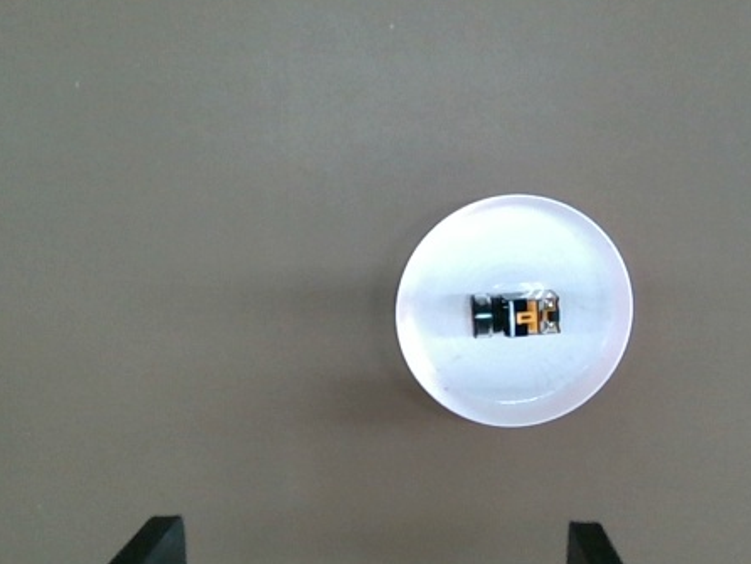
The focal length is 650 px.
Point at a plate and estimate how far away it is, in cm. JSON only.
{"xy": [509, 243], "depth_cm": 51.4}
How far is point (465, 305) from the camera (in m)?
0.522
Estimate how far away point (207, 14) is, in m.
0.487
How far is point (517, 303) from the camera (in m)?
0.491
